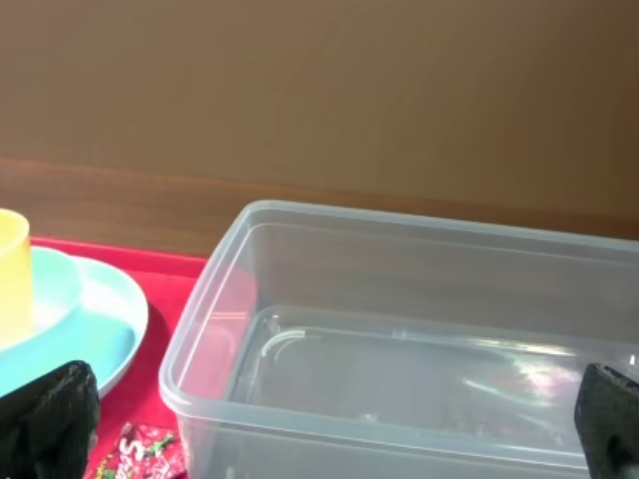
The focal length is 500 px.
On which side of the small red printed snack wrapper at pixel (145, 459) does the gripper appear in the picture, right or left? right
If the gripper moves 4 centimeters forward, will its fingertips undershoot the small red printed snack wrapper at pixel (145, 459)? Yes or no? Yes
